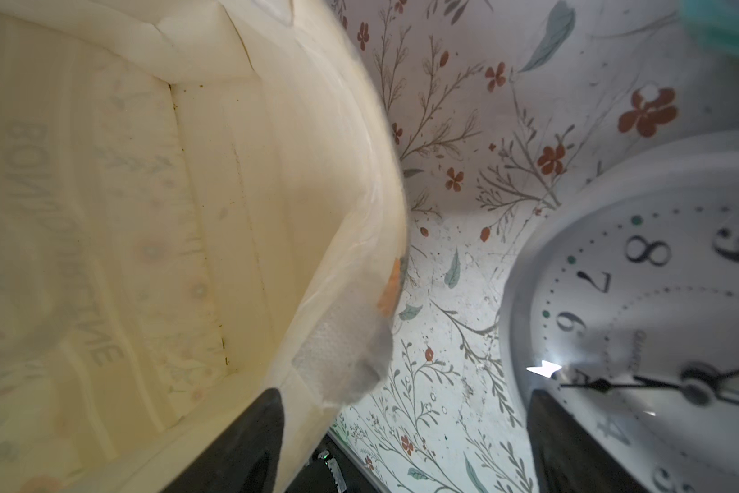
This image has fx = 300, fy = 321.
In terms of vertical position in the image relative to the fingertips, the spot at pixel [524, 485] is further down.
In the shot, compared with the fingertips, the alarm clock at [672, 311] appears higher.
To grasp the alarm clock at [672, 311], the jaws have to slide right.
